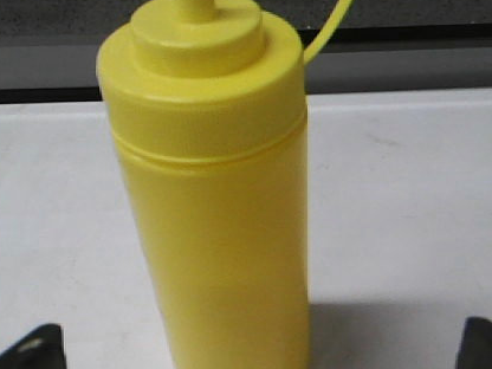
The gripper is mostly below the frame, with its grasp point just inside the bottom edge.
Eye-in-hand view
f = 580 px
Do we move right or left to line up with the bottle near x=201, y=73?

left

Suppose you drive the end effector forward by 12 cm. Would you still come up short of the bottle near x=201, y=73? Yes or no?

no

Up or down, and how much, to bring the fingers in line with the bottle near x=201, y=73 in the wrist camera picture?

4.7 cm up

